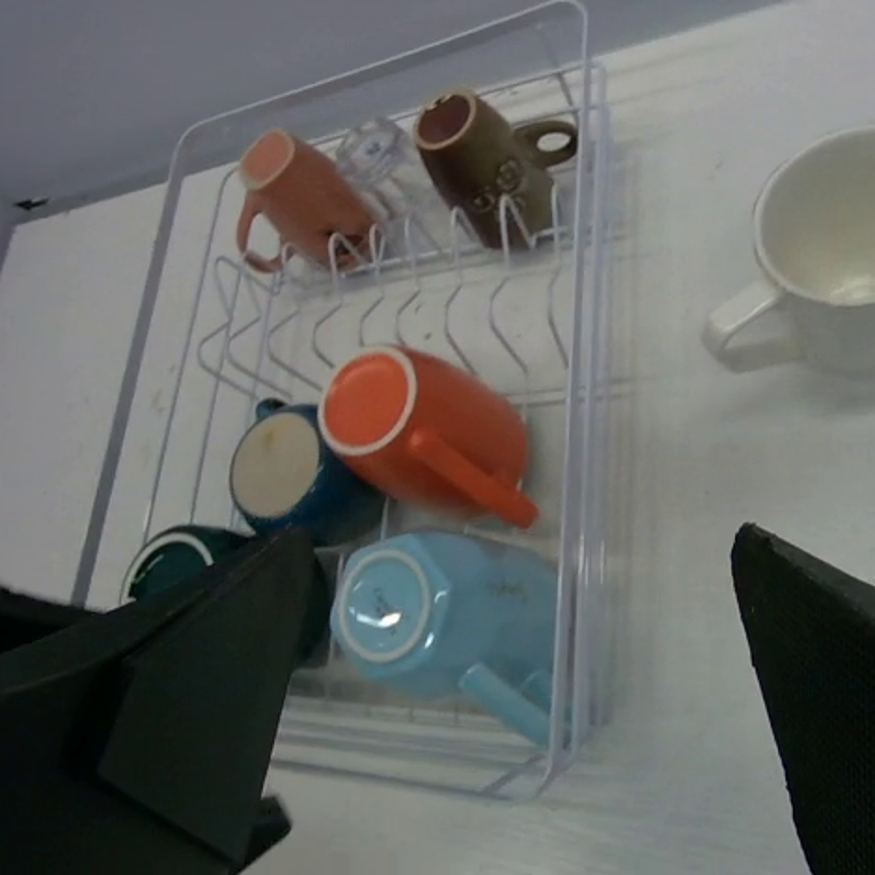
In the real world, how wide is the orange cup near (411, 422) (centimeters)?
roughly 7.0 cm
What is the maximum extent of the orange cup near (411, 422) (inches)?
roughly 4.5 in
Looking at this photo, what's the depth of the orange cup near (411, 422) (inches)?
roughly 13.4 in
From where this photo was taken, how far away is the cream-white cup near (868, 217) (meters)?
roughly 0.327 m
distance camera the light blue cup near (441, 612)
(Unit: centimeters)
roughly 29.2 cm
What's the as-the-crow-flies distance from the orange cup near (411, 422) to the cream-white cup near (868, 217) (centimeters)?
roughly 22.7 cm
